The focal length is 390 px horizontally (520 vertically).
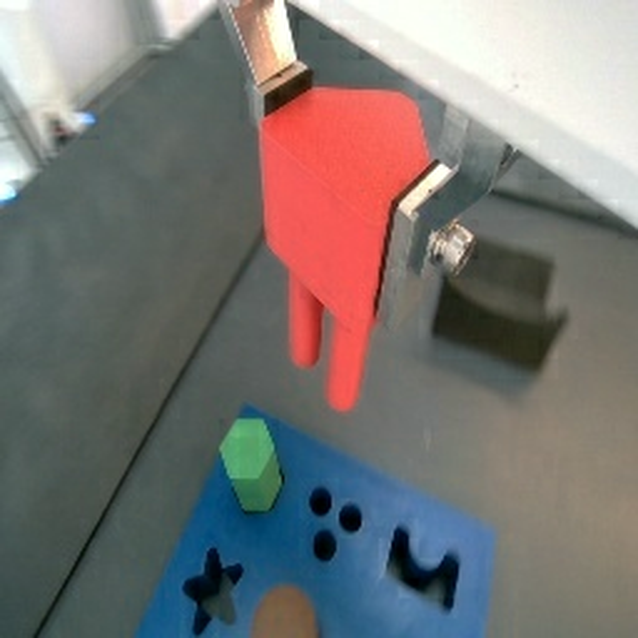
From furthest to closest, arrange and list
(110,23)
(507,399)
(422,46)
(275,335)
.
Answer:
(110,23) > (275,335) > (507,399) > (422,46)

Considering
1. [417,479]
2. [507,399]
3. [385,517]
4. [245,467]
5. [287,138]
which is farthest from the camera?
[507,399]

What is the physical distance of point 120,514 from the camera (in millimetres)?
377

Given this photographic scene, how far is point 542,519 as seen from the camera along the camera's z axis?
1.156 feet

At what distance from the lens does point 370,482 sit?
1.075 ft

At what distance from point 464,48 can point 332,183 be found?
5.6cm

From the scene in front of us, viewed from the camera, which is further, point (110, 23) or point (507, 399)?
point (110, 23)

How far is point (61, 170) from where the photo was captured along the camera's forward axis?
1.285 ft

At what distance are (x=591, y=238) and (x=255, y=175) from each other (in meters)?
0.465

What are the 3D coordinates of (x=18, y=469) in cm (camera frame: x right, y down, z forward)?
(-25.5, 9.7, 33.6)

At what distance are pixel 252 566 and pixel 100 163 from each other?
1.138ft

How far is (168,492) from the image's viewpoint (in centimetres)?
38.6

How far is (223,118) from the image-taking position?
53.2 cm

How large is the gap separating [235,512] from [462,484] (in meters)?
0.213

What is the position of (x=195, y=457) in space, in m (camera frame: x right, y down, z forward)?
(-0.120, 0.105, 0.402)

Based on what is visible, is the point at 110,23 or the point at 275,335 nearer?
the point at 275,335

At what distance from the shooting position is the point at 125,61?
0.909m

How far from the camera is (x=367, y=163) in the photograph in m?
0.130

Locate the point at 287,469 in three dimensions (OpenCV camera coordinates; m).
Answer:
(-0.021, 0.096, 0.338)

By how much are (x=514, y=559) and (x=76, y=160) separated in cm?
51.2

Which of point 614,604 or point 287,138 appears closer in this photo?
point 287,138

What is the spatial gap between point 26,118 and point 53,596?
412 millimetres

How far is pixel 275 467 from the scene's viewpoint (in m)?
0.307
